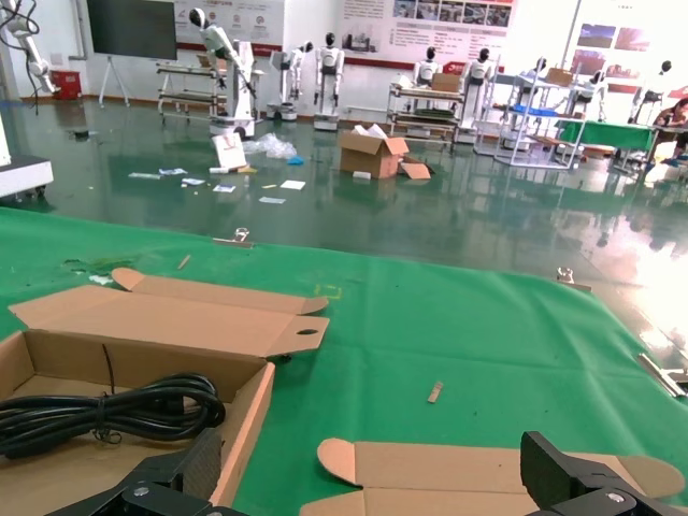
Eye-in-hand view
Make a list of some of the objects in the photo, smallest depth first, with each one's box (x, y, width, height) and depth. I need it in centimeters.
- open brown cardboard box: [300, 439, 385, 77]; 34.4 cm
- coiled black cable: [0, 373, 226, 86]; 35.9 cm
- open brown cardboard box: [0, 269, 328, 247]; 42.4 cm
- green table: [0, 210, 688, 306]; 51.3 cm
- metal binder clip: [213, 228, 41, 20]; 79.8 cm
- white humanoid robot: [0, 0, 56, 198]; 249.6 cm
- open brown cardboard box: [339, 132, 69, 48]; 406.6 cm
- green table: [560, 121, 94, 31]; 439.6 cm
- clear plastic bag: [243, 133, 54, 26]; 473.7 cm
- white humanoid robot: [628, 60, 44, 65]; 474.2 cm
- white humanoid robot: [572, 70, 36, 51]; 487.4 cm
- white humanoid robot: [189, 9, 67, 131]; 500.3 cm
- white humanoid robot: [459, 48, 34, 82]; 511.5 cm
- open brown cardboard box: [431, 73, 29, 21]; 527.0 cm
- white humanoid robot: [413, 46, 28, 42]; 532.4 cm
- white humanoid robot: [314, 32, 31, 99]; 535.3 cm
- black television screen: [87, 0, 90, 60]; 536.7 cm
- red box: [51, 71, 31, 29]; 553.4 cm
- white humanoid robot: [267, 41, 47, 80]; 554.5 cm

